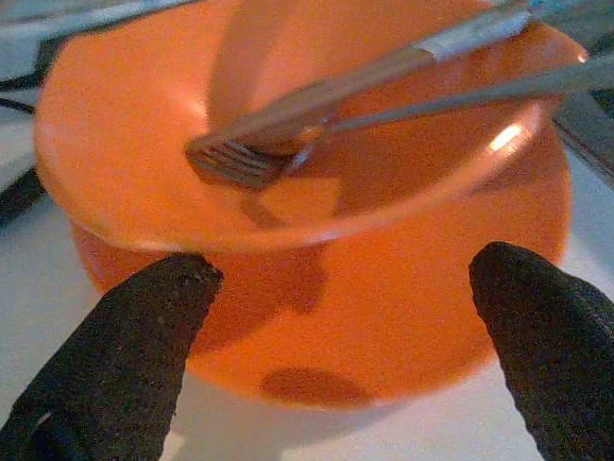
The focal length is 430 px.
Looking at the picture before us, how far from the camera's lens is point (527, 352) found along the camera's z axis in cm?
8.0

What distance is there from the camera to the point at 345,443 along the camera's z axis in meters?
0.12

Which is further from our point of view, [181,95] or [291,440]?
[181,95]

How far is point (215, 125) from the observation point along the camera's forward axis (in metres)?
0.21

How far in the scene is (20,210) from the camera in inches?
8.25

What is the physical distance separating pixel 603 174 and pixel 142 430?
8.15 inches

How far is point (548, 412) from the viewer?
7.2cm

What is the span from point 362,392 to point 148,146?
0.13 m

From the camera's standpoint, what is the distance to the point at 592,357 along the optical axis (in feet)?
0.21

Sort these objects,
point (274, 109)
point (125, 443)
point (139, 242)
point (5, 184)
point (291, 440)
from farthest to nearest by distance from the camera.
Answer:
point (5, 184)
point (274, 109)
point (291, 440)
point (139, 242)
point (125, 443)

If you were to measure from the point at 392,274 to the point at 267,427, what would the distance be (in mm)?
68

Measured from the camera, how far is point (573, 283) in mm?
76

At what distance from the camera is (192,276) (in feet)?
0.30

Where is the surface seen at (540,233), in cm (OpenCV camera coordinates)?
(8.5, 0.1, 15.4)

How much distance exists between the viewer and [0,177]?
23.4 centimetres

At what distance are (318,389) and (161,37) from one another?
174 millimetres

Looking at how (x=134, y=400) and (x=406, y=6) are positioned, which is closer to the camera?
(x=134, y=400)

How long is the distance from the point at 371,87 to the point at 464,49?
36 millimetres

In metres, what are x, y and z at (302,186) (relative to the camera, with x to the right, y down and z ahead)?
(-0.002, -0.020, 0.193)

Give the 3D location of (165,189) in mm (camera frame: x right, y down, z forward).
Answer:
(-57, -16, 171)

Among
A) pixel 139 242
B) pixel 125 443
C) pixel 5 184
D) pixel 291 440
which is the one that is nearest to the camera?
pixel 125 443

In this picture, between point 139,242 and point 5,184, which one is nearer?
point 139,242

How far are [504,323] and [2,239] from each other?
8.58 inches
